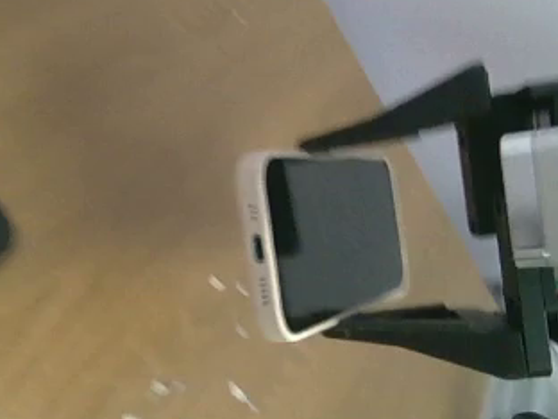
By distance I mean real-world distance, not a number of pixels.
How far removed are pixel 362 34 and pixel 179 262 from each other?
1.368 feet

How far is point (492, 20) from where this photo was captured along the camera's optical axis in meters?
0.681

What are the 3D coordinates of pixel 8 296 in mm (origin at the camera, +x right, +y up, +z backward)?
(-116, -37, -287)

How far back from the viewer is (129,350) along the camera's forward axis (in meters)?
0.334

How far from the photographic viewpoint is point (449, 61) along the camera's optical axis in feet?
2.338

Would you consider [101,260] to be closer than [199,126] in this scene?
Yes

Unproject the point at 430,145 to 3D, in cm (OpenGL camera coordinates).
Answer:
(14.6, 6.3, -72.6)

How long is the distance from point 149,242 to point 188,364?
6.7 cm

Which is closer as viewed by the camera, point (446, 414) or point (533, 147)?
point (533, 147)

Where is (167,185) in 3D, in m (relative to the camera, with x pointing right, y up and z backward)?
(-0.064, 0.014, -0.397)

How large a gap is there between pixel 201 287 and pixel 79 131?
0.109m

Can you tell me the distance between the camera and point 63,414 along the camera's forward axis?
29.1 centimetres

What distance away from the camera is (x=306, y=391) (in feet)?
1.439

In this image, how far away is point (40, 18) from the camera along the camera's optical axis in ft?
1.175

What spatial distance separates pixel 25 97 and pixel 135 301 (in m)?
0.115

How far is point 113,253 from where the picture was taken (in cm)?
34.6

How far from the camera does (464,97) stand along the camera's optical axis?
11.00 inches

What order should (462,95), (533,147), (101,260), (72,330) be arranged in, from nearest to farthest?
(533,147)
(462,95)
(72,330)
(101,260)

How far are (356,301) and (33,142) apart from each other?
0.170 meters

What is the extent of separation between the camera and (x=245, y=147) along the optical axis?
476 millimetres

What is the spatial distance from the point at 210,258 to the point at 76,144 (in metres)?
0.106

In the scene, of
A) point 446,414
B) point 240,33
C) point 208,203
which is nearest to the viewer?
point 208,203

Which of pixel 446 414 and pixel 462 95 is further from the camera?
pixel 446 414
